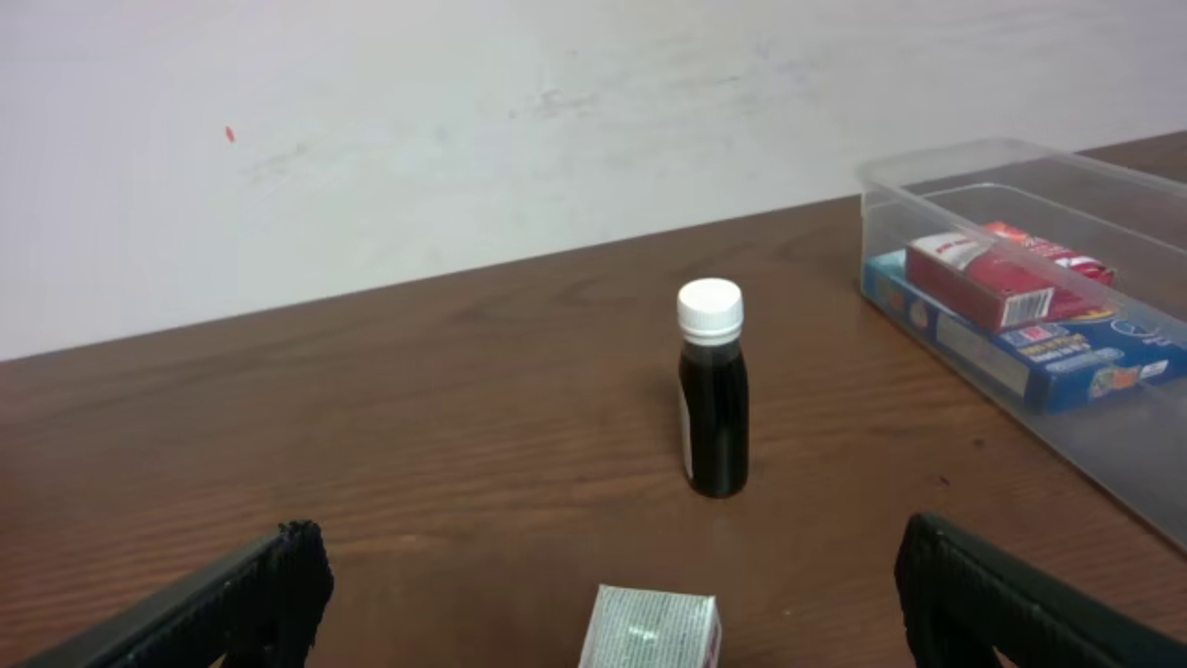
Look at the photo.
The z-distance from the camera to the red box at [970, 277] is 34.9 cm.
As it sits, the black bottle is 11.3 cm tall.
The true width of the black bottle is 3.1 cm.
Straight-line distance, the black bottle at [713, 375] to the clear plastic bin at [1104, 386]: 17.9 cm.
